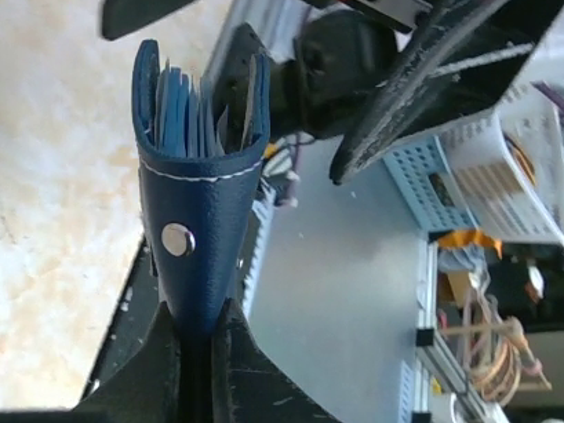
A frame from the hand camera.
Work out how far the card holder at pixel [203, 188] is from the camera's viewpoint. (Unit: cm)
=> 11.0
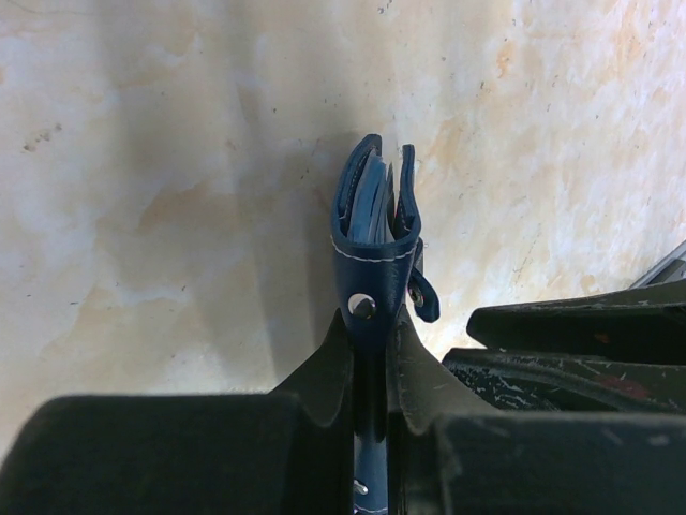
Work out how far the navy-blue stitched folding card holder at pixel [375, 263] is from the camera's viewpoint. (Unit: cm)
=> 9.9
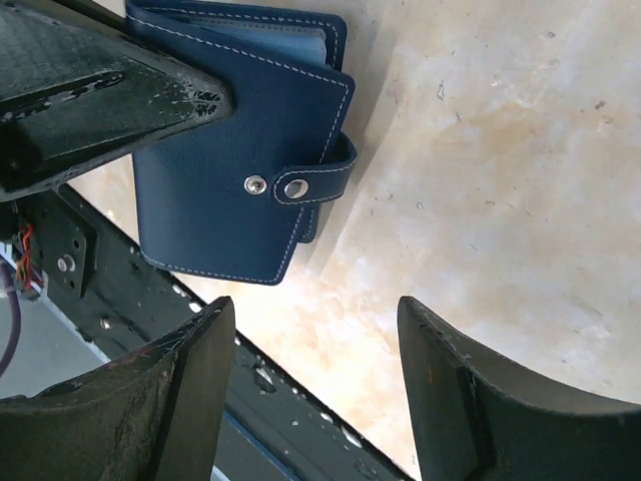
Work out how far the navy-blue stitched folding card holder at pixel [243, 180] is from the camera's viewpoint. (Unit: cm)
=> 17.3
